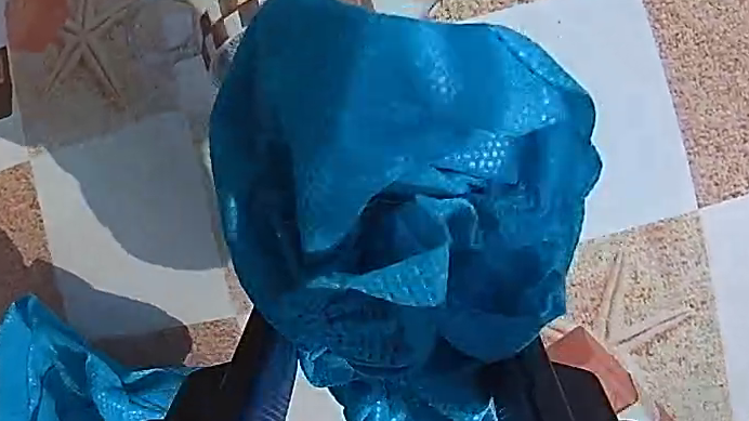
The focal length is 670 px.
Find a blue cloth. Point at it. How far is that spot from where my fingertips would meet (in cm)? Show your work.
Where the fingertips would meet: at (397, 325), depth ≈ 12.9 cm
Blue cloth: at (405, 175), depth ≈ 8.6 cm
Ahead = object depth − fingertip depth = 8.6 − 12.9 = -4.3 cm
Right of the fingertips ≈ 0.1 cm
Down from the fingertips ≈ -3.2 cm
Distance = √(ahead² + right² + down²) = √((-4.3)² + 0.1² + (-3.2)²) = 5.4 cm
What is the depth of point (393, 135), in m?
0.09
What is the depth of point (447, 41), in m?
0.09
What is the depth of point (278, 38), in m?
0.09
